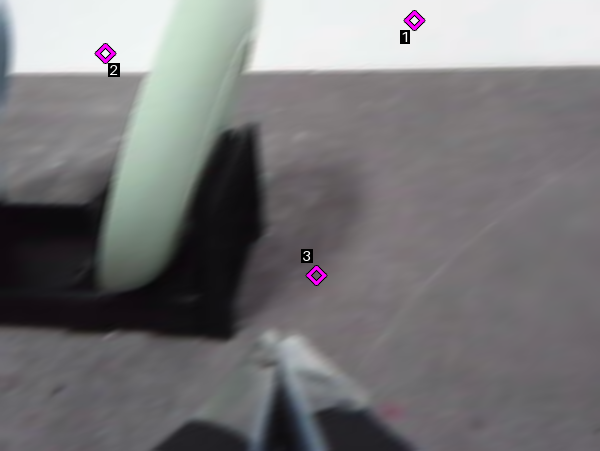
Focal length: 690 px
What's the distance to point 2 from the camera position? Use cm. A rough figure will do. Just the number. 80
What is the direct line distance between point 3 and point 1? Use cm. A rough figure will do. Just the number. 42
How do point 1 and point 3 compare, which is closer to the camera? point 3
